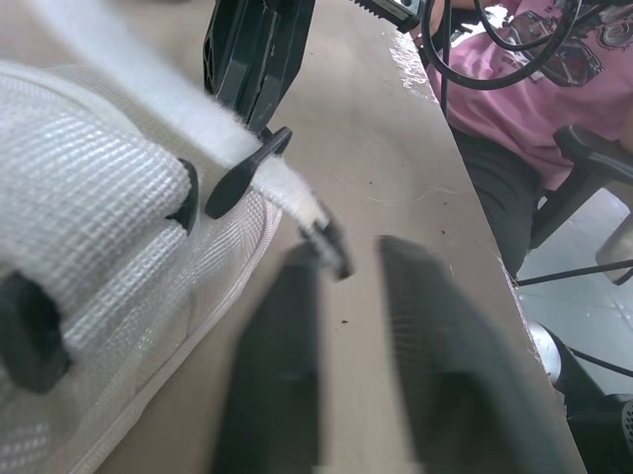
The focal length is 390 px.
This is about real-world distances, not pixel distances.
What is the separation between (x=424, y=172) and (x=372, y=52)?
14.6cm

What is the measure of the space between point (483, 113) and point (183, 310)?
82.8 centimetres

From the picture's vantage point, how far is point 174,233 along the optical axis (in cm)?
6.1

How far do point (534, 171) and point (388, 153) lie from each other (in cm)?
70.0

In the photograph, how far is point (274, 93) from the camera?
0.443 feet

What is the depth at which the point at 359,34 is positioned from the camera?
0.337m

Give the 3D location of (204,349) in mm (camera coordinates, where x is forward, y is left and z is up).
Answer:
(121, 35, -36)

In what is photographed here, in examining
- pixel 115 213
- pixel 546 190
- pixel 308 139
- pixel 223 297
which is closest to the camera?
pixel 115 213

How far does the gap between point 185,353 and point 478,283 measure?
0.133m

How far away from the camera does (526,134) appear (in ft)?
2.477

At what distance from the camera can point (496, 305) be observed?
176mm

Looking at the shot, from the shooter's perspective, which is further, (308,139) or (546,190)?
(546,190)

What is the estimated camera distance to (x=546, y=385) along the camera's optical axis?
15.4cm

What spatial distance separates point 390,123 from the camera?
0.253m

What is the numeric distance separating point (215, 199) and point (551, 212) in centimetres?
82.2

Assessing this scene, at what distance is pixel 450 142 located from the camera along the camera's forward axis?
262mm

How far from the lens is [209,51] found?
0.447 ft

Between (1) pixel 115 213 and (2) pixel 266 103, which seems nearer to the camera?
(1) pixel 115 213

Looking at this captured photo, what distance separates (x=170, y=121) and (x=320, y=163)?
0.413ft

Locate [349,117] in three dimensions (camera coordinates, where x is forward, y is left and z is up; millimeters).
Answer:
(242, -19, 72)

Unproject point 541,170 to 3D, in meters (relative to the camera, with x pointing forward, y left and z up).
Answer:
(0.786, -0.449, 0.127)

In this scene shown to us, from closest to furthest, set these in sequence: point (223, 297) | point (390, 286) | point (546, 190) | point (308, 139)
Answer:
point (390, 286) < point (223, 297) < point (308, 139) < point (546, 190)
